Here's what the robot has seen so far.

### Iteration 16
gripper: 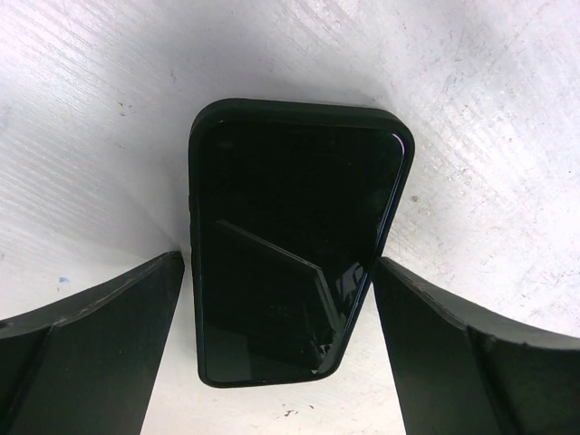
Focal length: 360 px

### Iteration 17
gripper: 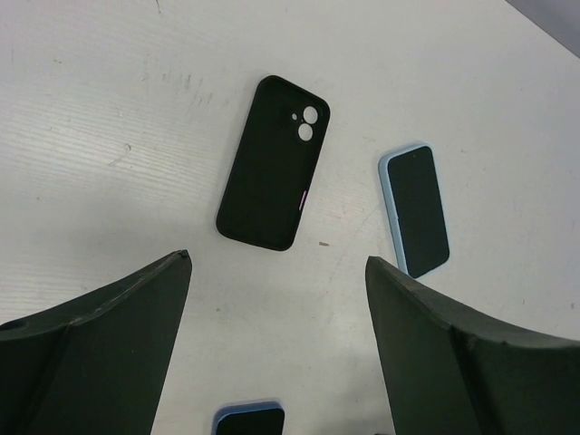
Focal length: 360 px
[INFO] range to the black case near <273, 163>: 33 centimeters
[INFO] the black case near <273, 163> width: 8 centimeters
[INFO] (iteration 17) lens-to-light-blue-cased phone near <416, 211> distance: 41 centimeters
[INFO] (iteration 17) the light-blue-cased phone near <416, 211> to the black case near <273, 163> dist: 18 centimeters
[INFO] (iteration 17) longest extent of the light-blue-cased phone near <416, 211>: 15 centimeters
